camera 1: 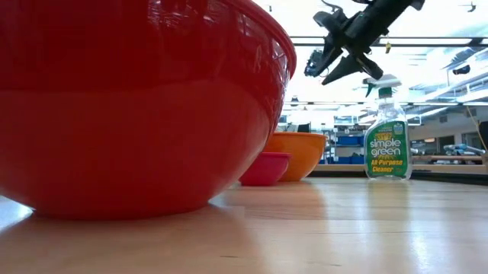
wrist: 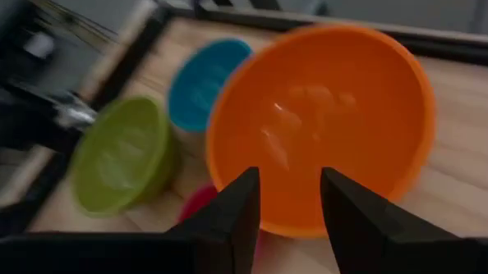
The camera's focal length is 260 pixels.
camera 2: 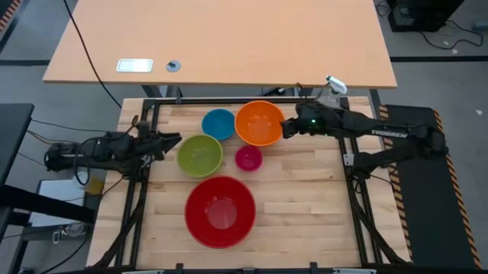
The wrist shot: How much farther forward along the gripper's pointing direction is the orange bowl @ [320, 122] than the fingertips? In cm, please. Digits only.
20.3

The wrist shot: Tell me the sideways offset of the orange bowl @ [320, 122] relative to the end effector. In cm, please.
5.7 right

